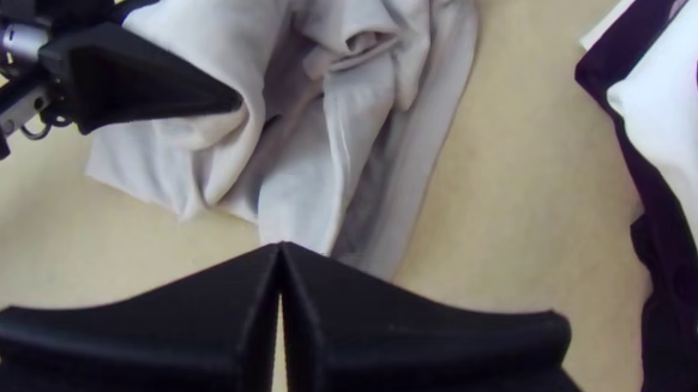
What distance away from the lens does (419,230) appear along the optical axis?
9.43 inches

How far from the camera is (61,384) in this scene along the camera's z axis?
3.7 cm

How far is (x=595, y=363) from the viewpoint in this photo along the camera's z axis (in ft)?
0.634

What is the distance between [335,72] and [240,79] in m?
0.057

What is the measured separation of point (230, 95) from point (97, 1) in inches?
3.81

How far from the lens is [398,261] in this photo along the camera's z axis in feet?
0.787

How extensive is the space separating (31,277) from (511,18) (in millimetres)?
499

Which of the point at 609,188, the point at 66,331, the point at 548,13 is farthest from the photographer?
the point at 548,13

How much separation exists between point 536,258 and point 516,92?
0.325 feet

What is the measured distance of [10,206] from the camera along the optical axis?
1.221ft

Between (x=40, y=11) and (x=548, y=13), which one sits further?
(x=548, y=13)

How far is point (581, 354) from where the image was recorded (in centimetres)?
19.8

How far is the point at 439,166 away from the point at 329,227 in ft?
0.255

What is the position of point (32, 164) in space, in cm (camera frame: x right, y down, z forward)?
(-35.8, -2.6, 36.9)

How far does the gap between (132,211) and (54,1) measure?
0.196 m

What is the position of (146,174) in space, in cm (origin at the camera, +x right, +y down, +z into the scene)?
(-15.6, -1.4, 29.4)

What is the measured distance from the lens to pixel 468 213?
23.3 centimetres

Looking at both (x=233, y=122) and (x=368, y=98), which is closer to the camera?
(x=233, y=122)

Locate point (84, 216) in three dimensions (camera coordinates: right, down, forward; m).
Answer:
(-0.241, 0.025, 0.325)

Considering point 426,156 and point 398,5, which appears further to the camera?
point 426,156

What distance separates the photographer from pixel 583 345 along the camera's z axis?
19.8 cm

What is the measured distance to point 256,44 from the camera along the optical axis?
18.1 cm

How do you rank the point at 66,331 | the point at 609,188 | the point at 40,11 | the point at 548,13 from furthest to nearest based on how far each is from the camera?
the point at 548,13, the point at 609,188, the point at 40,11, the point at 66,331
